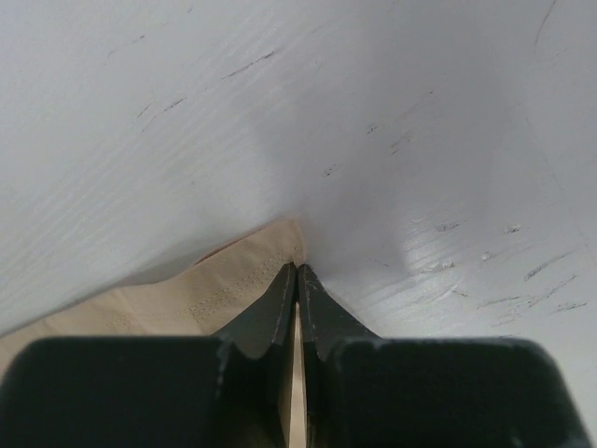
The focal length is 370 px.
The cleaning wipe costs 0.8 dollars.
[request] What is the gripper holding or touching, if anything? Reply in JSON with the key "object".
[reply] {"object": "tan cloth"}
[request] For the spot at (415, 246) and the spot at (550, 54), which is farther from the camera?
[reply] the spot at (415, 246)
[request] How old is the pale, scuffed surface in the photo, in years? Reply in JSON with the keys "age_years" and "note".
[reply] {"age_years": null, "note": "The photo can't show how old the surface is."}
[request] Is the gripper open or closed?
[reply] Closed, tips together
[request] Estimate how far from the lens the tan cloth at (215, 294) is.
[reply] around 15.9 cm
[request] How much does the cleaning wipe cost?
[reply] The cleaning wipe costs 0.8 dollars.
